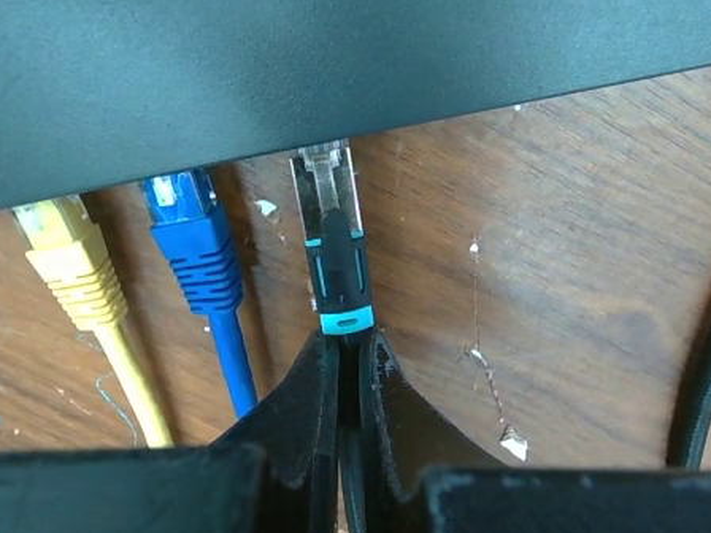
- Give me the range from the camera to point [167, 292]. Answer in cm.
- I'd say 14.9 cm.
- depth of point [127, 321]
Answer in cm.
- Roughly 15.4 cm from the viewpoint.
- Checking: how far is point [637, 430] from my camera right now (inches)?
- The camera is 6.2 in from point [637, 430].
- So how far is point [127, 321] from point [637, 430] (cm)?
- About 13.1 cm apart.
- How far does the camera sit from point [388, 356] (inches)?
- The camera is 4.7 in from point [388, 356].
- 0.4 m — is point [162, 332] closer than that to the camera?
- Yes
